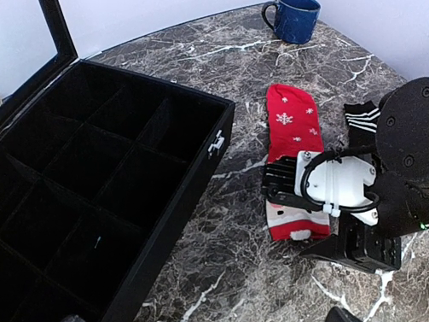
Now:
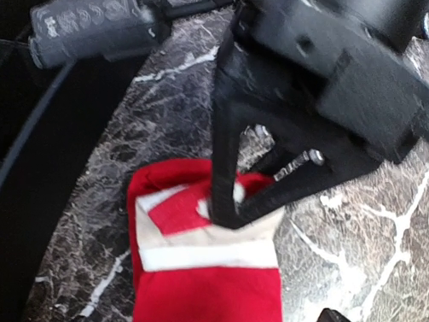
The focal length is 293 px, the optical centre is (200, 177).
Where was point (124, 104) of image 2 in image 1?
[206, 193]
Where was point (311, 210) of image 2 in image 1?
[324, 268]
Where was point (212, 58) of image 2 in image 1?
[263, 165]
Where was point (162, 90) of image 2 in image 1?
[231, 186]
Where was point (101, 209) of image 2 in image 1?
[192, 261]
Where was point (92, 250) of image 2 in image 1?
[186, 287]
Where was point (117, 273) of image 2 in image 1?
[202, 302]
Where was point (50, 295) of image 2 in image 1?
[153, 315]
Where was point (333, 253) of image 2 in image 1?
[337, 295]
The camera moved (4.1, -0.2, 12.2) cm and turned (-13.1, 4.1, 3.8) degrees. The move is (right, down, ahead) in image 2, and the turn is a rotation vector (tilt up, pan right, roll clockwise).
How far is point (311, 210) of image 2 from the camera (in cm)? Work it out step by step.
In image 1: (324, 268)
Lens distortion: too large to triangulate
Depth ≈ 19.8 cm
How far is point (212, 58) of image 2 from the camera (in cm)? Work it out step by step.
In image 1: (263, 165)
Lens distortion: too large to triangulate
Depth ≈ 24.3 cm
